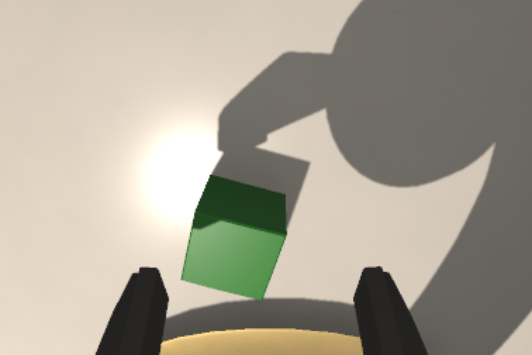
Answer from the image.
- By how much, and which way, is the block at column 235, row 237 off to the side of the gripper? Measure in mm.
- From here, 9 mm left.
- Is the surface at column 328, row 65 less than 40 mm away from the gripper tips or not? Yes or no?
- no
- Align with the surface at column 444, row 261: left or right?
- That's right.
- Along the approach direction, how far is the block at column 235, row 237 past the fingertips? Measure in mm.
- The block at column 235, row 237 is 26 mm ahead.
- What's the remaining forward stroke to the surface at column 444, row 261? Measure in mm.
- About 44 mm along the axis.
